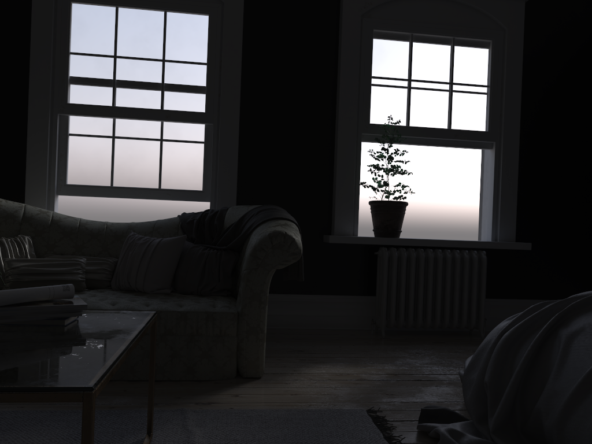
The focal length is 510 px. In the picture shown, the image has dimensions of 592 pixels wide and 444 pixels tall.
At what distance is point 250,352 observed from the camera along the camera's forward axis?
10.6 ft

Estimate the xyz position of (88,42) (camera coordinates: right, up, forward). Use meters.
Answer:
(-1.86, 1.70, 4.60)

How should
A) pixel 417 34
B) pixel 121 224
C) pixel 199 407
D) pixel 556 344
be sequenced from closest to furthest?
pixel 556 344 < pixel 199 407 < pixel 121 224 < pixel 417 34

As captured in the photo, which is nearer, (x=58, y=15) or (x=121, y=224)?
(x=121, y=224)

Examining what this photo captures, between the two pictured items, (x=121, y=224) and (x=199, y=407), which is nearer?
(x=199, y=407)

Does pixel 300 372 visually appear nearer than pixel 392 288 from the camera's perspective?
Yes

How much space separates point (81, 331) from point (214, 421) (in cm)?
97

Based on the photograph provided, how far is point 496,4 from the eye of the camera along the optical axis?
199 inches

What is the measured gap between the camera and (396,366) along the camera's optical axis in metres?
3.67

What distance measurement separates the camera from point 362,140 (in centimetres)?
497

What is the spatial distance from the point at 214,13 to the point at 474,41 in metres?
2.55

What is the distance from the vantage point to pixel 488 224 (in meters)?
5.16

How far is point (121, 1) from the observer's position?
4.61 meters

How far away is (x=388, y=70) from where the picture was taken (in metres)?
4.97

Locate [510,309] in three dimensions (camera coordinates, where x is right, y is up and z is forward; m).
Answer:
(2.19, -0.79, 5.23)

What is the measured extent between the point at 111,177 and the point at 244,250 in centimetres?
174

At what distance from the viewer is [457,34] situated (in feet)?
16.5

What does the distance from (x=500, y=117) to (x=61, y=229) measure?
4.19 meters

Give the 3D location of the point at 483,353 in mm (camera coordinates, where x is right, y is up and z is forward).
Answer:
(974, -631, 2669)

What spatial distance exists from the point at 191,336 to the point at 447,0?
4.06m

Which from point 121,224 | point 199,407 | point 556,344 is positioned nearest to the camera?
point 556,344

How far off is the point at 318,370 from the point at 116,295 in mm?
1474

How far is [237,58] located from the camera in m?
4.73
